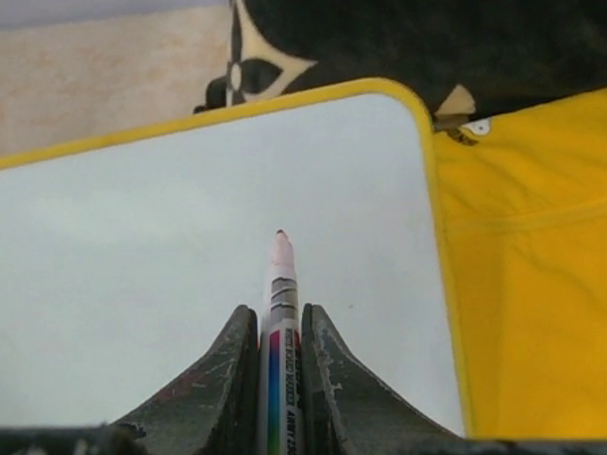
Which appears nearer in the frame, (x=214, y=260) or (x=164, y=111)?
(x=214, y=260)

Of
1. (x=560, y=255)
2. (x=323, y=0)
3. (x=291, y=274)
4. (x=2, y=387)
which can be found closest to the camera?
(x=291, y=274)

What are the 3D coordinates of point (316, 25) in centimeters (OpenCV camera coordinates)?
(1.0, -15.3, 44.4)

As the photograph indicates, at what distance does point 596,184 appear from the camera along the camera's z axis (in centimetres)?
41.9

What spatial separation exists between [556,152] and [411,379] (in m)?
0.242

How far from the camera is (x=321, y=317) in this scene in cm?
13.2

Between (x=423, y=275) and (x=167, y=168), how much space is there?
130 mm

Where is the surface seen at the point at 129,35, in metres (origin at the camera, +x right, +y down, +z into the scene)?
(-0.228, -0.251, 0.768)

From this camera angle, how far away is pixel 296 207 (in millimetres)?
272

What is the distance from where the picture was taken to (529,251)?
0.402m

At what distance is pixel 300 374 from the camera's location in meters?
0.120

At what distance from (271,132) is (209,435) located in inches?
7.94

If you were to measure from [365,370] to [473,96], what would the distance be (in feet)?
1.319

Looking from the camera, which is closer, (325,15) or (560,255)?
(560,255)

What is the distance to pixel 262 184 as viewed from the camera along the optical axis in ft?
0.887

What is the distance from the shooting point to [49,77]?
770mm

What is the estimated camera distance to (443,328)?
283 millimetres
